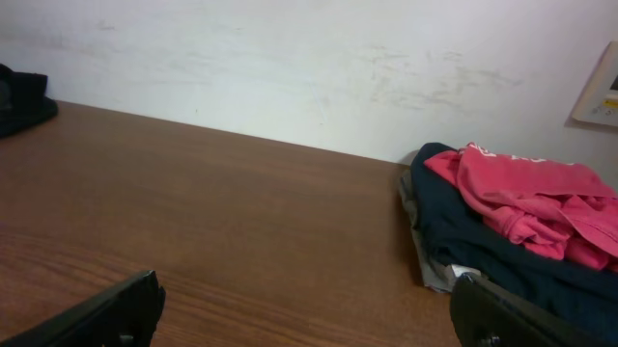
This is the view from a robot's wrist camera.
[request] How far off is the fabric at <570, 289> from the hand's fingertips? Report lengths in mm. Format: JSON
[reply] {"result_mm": 323}
